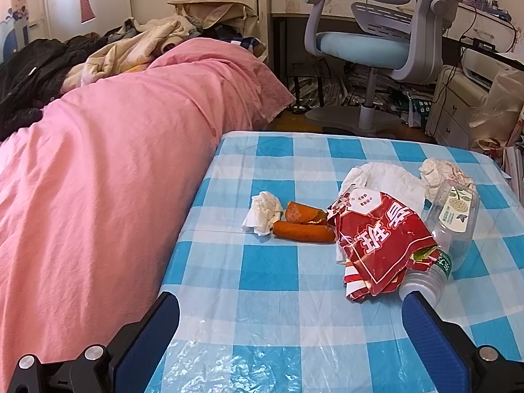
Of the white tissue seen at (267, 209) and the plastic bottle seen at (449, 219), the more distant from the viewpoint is the white tissue.
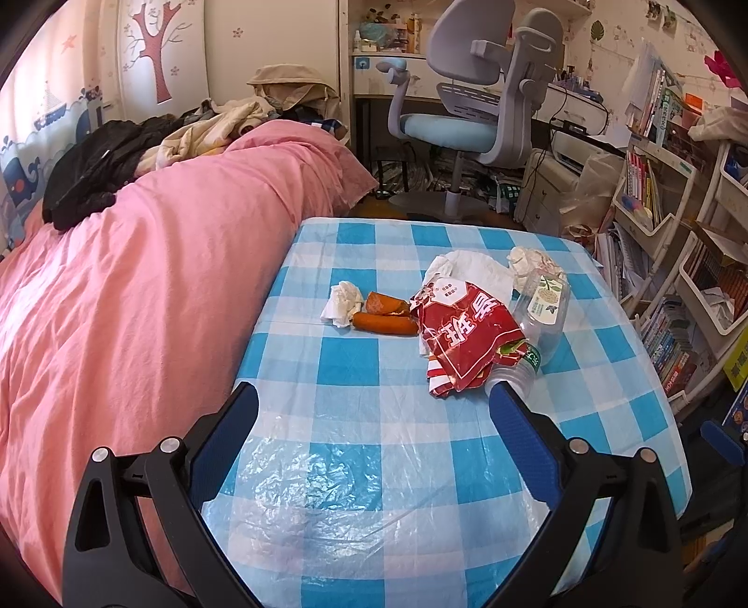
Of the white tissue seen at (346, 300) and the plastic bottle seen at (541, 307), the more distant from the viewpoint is the white tissue.
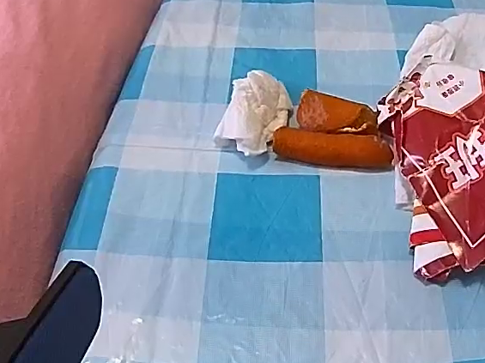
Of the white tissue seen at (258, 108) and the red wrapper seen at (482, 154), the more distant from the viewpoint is the white tissue.
